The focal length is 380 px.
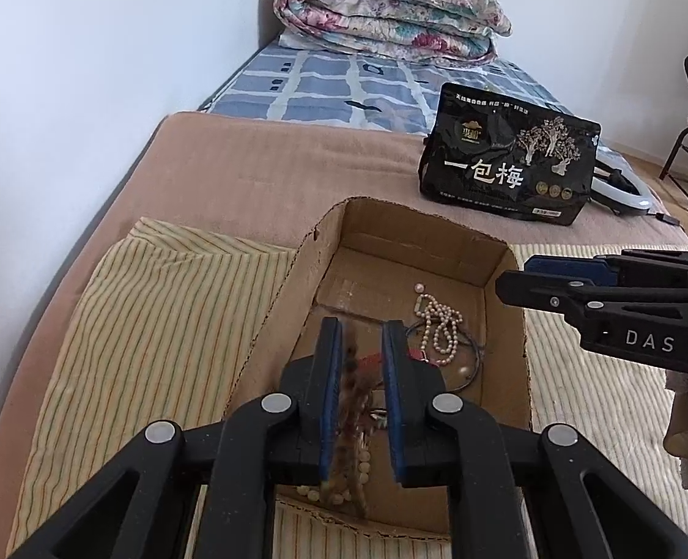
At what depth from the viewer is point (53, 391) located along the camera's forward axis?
22.6 centimetres

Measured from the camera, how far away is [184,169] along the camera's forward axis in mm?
442

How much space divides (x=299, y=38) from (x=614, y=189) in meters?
0.947

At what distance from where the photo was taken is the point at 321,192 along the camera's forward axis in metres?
0.449

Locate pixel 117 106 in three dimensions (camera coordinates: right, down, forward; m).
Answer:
(-0.286, -0.204, 0.372)

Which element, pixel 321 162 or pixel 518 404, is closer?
pixel 518 404

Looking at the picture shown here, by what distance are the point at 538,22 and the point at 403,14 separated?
836 mm

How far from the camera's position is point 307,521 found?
206 mm

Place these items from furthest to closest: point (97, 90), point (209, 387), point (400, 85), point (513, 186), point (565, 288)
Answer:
point (400, 85) > point (513, 186) > point (97, 90) > point (209, 387) > point (565, 288)

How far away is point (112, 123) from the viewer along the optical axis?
371mm

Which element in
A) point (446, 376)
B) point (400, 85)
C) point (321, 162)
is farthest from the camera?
point (400, 85)

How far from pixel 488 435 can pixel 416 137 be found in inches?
22.90

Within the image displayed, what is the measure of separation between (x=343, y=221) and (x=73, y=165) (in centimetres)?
30.0

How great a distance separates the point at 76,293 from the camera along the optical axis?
0.292 metres

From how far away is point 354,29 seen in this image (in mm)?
933

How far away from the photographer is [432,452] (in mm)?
68

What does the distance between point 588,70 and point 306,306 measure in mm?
1911

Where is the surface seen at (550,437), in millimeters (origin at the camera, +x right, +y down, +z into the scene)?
(41, 34, 64)

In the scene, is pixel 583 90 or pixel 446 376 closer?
pixel 446 376

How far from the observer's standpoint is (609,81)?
4.503 feet

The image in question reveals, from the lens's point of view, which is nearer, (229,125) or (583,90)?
(229,125)

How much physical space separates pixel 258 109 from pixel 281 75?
0.245 metres

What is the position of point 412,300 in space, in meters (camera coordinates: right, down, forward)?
(0.061, 0.019, 0.337)
